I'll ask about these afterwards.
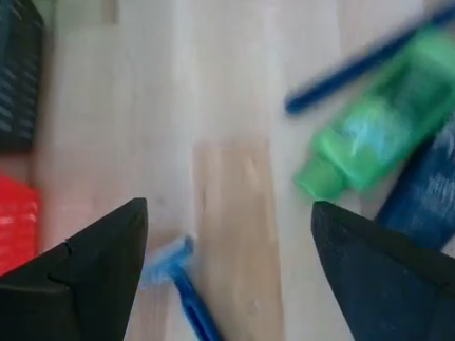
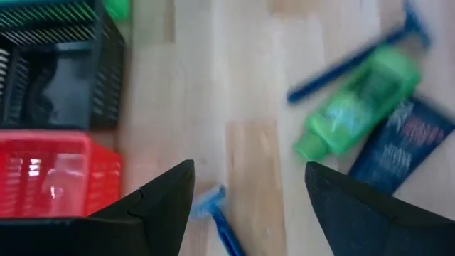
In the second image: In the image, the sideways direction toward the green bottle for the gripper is right.
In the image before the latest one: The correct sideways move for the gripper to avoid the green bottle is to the left.
